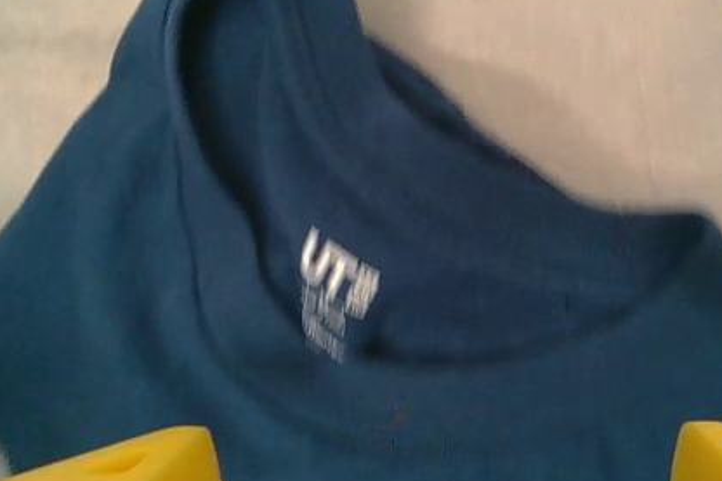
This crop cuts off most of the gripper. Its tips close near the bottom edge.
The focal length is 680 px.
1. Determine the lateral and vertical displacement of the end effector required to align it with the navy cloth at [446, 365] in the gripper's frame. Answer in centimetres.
Right: 0.2 cm, then down: 4.7 cm.
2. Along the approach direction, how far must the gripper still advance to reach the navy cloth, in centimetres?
7.6 cm.
